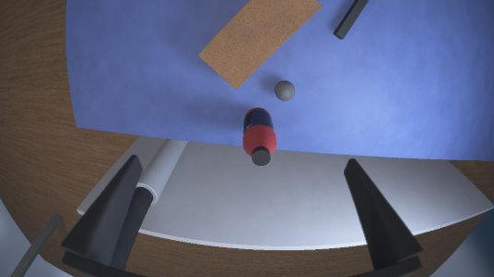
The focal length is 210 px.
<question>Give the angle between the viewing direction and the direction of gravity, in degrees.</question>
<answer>approx. 27 degrees</answer>
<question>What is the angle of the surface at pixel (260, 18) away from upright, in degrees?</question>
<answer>approx. 90 degrees</answer>
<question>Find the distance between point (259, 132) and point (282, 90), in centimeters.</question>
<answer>approx. 10.4 cm</answer>
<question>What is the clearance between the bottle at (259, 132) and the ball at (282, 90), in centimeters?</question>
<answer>approx. 4.0 cm</answer>
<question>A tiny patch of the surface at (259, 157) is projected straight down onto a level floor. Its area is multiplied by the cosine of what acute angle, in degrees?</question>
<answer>approx. 1 degree</answer>
